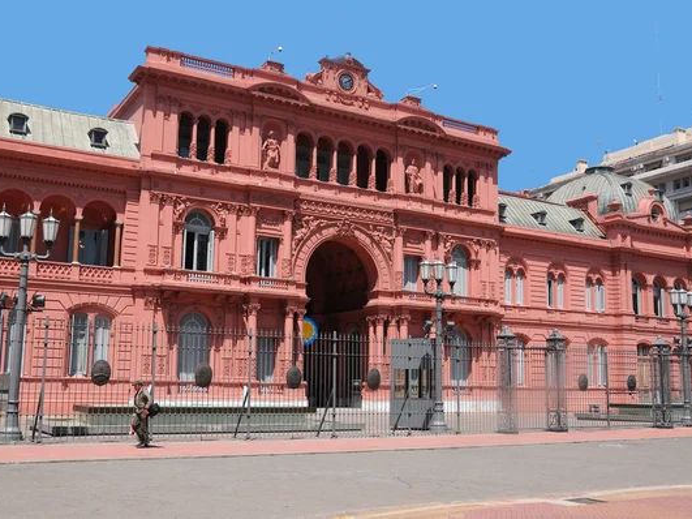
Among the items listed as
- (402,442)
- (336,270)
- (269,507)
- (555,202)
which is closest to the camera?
(269,507)

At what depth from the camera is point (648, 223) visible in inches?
2114

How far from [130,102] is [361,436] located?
22428mm

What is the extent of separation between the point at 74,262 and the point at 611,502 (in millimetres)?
27457

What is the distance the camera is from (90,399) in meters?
32.4

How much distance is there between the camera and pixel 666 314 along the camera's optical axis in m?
54.4

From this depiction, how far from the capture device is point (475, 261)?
4430 cm

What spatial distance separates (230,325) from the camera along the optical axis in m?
36.3

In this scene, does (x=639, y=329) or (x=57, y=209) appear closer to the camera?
(x=57, y=209)

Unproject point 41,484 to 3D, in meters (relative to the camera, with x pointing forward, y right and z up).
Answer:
(12.34, -4.73, -3.49)

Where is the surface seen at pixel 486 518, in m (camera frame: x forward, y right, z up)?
(9.99, 1.75, -3.22)

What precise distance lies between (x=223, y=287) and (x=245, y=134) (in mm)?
7621

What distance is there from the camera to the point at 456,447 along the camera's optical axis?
68.3 ft

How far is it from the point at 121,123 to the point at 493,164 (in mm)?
20900

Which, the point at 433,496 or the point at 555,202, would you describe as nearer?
the point at 433,496

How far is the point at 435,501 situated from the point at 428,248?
1233 inches

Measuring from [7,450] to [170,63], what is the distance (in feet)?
76.2

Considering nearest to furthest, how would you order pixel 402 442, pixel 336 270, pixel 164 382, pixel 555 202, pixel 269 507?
pixel 269 507, pixel 402 442, pixel 164 382, pixel 336 270, pixel 555 202

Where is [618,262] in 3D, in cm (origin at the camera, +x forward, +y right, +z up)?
(5203, 1758, -21)

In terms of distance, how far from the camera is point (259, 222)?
3768cm

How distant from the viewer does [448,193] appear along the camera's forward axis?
146 feet

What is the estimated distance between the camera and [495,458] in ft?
60.0

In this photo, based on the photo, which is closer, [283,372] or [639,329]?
[283,372]
